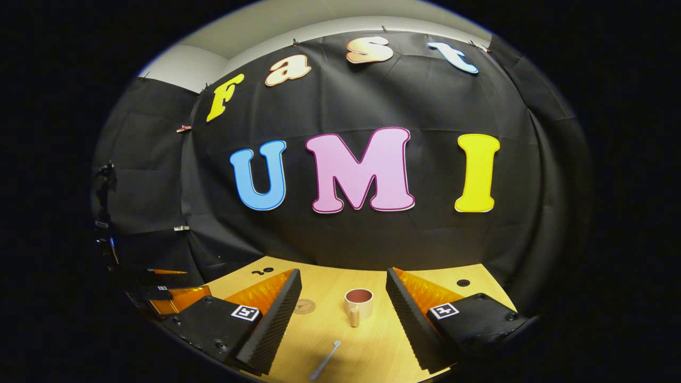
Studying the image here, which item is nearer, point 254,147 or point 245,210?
point 254,147

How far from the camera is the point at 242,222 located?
774 mm

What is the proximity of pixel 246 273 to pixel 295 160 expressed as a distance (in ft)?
2.131

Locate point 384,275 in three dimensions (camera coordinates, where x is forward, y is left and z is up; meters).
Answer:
(0.615, -0.179, -0.369)

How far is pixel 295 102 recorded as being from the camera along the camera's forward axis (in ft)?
1.857

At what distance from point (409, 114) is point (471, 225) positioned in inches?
19.55

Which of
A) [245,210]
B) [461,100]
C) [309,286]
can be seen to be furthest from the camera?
[245,210]

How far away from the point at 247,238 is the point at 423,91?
1.128 meters

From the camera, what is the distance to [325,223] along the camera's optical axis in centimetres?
64.5

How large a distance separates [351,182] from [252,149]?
0.454 m

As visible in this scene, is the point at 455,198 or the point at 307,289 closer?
the point at 455,198

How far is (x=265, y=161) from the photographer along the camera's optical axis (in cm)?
63.3

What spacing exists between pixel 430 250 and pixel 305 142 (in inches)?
25.81

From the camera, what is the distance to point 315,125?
56.5 centimetres

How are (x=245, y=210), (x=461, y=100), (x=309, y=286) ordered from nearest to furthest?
(x=461, y=100) < (x=309, y=286) < (x=245, y=210)

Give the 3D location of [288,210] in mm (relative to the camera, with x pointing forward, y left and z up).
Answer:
(674, 217, -68)

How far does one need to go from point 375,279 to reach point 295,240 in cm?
40.0

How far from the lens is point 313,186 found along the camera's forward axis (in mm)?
614

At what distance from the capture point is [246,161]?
644 millimetres

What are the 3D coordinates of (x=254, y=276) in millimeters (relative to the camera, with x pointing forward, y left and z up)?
(641, 406, -424)

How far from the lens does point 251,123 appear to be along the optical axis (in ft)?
2.017

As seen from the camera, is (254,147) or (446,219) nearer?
(446,219)

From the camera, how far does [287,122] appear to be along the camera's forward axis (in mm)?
586
